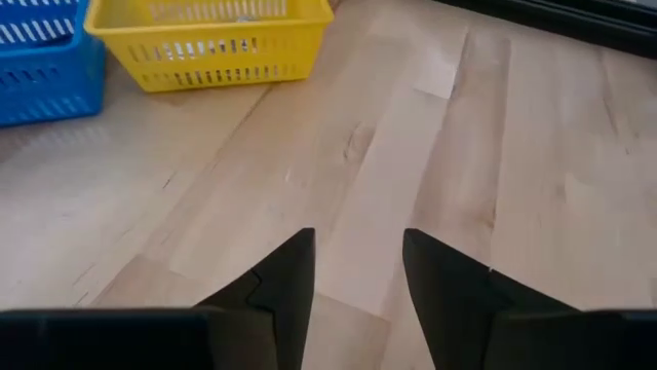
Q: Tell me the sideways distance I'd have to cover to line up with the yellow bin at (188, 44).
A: left by 104 millimetres
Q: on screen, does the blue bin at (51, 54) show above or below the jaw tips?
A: above
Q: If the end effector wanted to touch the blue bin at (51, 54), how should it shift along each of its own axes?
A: left by 165 millimetres, up by 62 millimetres, forward by 98 millimetres
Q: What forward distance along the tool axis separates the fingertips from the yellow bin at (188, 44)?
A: ~137 millimetres
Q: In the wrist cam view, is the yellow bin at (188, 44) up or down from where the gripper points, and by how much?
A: up by 70 millimetres
